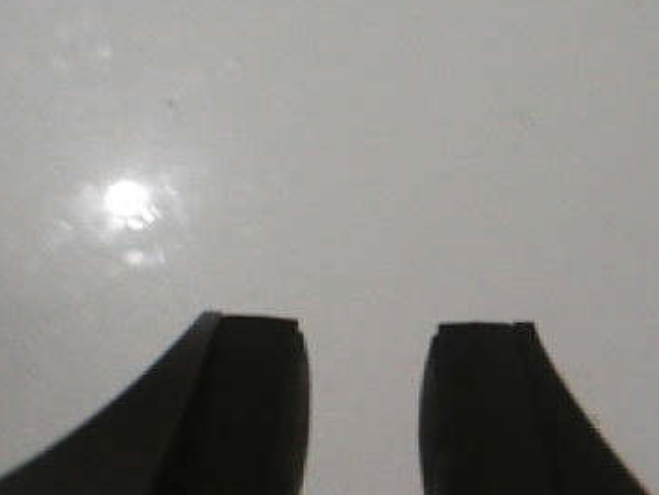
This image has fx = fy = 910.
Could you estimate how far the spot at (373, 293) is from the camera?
Maybe 39.8 cm.
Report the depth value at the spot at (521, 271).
Its depth is about 39.9 cm.
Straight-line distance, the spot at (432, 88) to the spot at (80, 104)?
About 16.6 cm apart.
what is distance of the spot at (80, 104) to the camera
I'd estimate 43.1 cm.
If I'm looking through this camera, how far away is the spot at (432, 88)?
It's 43.0 cm away.
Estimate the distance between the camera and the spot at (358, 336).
Somewhere near 39.2 cm.
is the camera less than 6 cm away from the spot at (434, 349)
nope
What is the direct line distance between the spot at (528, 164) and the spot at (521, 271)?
5.3 cm
